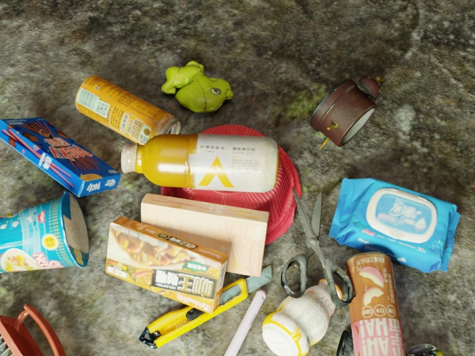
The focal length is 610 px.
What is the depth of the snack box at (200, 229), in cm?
76.9
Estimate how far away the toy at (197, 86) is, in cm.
89.4
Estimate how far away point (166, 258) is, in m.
0.740
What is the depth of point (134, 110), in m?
0.834
